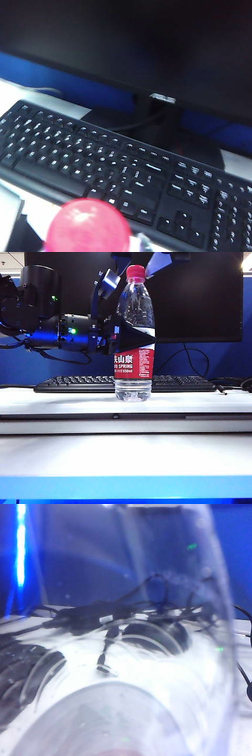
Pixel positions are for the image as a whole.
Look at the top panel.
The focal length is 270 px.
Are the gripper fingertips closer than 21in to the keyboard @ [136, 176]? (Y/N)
Y
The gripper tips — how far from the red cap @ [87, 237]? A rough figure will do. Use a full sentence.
The straight-line distance between the gripper tips and the red cap @ [87, 237] is 1cm.
